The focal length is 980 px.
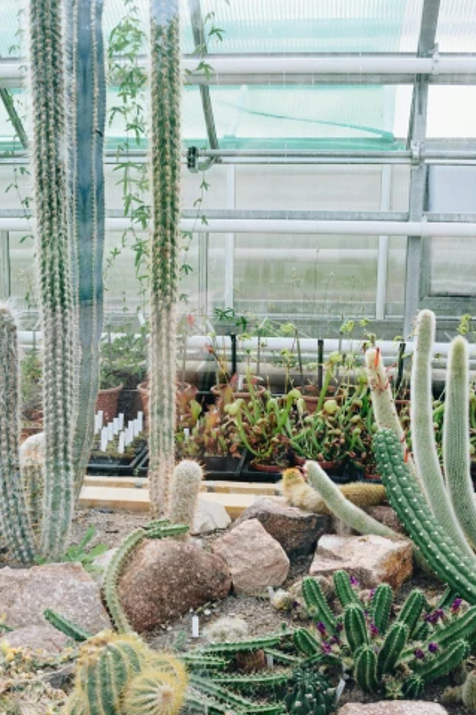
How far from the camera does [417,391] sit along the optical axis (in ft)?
9.72

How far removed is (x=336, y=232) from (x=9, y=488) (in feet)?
6.08

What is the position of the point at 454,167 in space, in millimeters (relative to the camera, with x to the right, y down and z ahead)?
(920, -801, 4301)

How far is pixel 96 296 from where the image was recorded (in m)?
3.14

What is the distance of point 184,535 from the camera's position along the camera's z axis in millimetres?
2983

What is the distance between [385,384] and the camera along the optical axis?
3.02 metres

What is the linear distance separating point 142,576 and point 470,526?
1.00m

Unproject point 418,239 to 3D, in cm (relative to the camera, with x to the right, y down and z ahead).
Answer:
(75, -49, 419)

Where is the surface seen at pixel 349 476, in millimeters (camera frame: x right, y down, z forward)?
(436, 466, 3812)

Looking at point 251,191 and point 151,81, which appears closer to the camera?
point 151,81

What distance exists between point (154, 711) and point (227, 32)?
9.55 ft

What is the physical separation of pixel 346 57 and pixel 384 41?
161 mm

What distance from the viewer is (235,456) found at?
13.0ft

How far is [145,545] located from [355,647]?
0.71m

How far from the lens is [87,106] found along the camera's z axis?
3.01m

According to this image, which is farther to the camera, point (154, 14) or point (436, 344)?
point (436, 344)

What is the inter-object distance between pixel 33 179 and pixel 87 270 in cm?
37

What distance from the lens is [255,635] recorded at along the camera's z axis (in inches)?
106

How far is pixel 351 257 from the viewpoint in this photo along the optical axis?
166 inches

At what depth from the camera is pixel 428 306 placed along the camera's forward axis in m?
4.27

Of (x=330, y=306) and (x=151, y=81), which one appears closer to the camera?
(x=151, y=81)
